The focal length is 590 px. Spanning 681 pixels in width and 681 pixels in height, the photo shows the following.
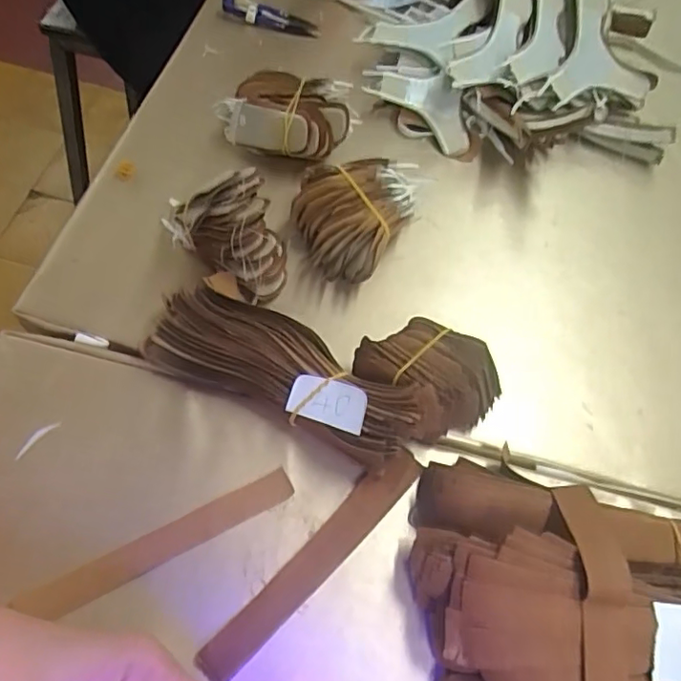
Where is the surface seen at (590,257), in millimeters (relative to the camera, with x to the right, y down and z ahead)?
(194, -65, 483)

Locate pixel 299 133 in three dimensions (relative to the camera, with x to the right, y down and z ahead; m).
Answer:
(-0.033, -0.163, 0.464)

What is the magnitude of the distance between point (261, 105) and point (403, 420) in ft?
0.918

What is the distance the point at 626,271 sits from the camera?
19.19 inches

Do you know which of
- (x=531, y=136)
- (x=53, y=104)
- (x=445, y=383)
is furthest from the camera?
(x=53, y=104)

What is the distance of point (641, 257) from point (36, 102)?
1.264m

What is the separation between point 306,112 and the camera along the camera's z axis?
46.9 centimetres

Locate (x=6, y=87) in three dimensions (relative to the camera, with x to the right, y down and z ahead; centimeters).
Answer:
(-76.1, -57.5, 127.8)

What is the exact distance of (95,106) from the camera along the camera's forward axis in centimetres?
125.9

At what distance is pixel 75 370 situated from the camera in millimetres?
385

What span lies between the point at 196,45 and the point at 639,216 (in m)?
0.432

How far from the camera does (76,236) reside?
0.437 m

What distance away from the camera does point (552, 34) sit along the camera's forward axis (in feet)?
1.665

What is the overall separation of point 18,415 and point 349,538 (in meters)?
0.225

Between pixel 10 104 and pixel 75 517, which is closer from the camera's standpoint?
pixel 75 517

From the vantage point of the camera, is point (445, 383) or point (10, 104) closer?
point (445, 383)

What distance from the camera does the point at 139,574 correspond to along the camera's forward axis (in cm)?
32.4

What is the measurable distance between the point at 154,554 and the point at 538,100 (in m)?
0.462

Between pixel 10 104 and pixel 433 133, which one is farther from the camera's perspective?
pixel 10 104

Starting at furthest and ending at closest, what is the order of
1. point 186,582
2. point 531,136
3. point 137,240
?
point 531,136 → point 137,240 → point 186,582

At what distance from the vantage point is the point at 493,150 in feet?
1.744

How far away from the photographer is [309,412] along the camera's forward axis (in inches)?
14.10

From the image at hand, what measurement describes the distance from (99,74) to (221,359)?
1.206m
